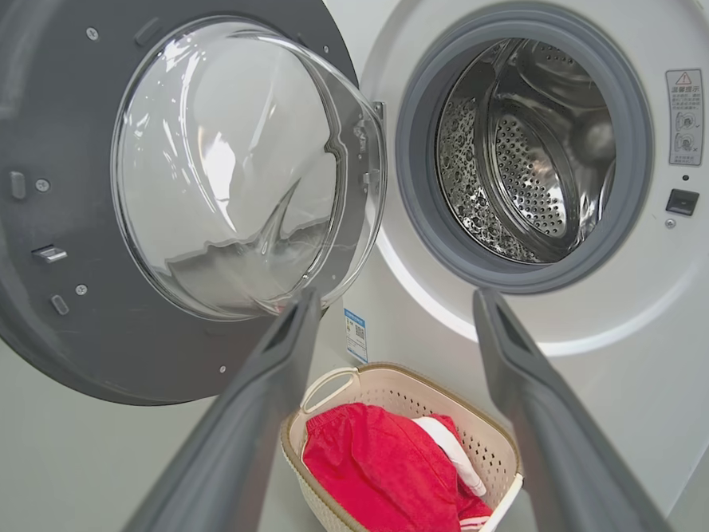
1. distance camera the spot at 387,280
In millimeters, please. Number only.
635
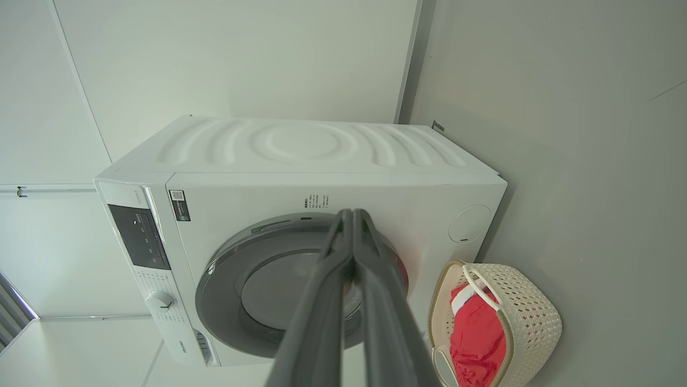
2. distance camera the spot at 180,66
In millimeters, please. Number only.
671
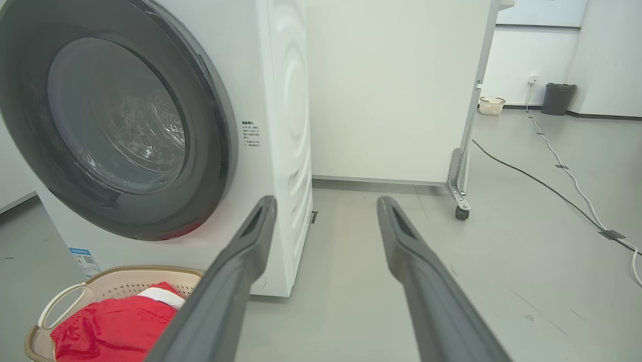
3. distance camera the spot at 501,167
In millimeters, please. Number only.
1424
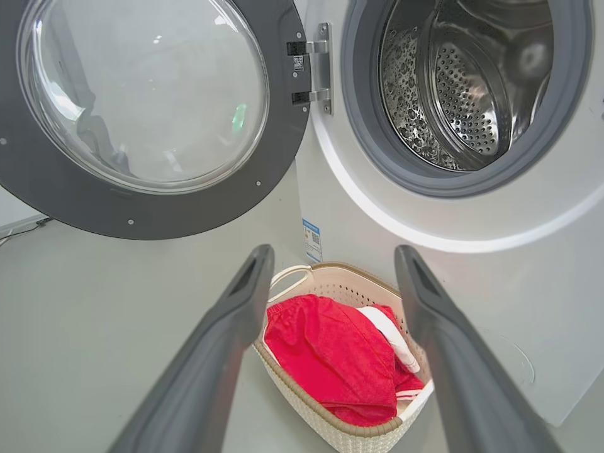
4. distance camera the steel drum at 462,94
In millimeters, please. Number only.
696
